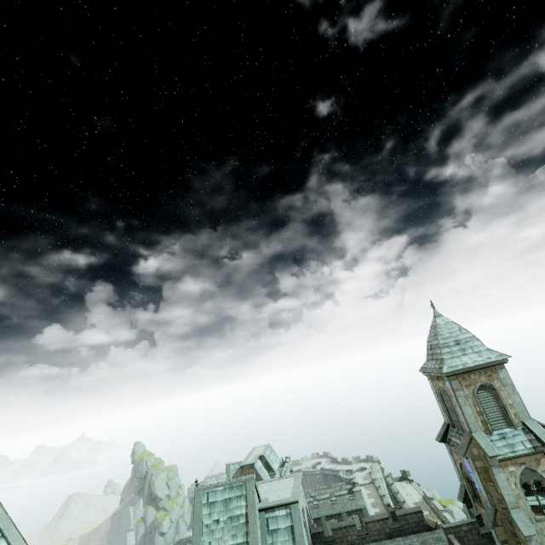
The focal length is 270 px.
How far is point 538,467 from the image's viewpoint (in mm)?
20547

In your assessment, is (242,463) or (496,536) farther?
(242,463)

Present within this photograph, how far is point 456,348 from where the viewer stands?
82.3 feet

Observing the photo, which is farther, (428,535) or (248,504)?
(428,535)

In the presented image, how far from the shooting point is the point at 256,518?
2238 centimetres

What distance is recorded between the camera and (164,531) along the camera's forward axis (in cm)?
6744

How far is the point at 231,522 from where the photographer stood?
22.7 m

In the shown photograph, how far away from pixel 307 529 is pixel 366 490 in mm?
38585

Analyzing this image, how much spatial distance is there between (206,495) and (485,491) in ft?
74.9

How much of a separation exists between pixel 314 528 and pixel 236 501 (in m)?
9.69

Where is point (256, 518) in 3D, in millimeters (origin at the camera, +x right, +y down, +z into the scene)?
(-1294, 20172, 22375)

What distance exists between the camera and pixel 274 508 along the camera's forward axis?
23.6 meters

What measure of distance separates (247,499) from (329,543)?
10.2m

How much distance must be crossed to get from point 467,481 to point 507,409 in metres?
7.78

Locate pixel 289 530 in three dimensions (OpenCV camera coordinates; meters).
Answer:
(1.45, 21.34, 22.58)

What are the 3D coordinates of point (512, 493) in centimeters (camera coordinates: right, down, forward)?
(1780, 1641, 2023)

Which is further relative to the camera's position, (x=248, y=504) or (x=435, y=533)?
(x=435, y=533)

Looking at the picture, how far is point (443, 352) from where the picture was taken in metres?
25.1

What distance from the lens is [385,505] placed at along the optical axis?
154ft

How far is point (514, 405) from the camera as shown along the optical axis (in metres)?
22.6

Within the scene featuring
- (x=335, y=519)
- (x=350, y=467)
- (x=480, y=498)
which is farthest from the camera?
(x=350, y=467)

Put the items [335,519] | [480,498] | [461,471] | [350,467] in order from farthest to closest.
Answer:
[350,467]
[335,519]
[461,471]
[480,498]

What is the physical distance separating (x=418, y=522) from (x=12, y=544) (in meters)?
32.6
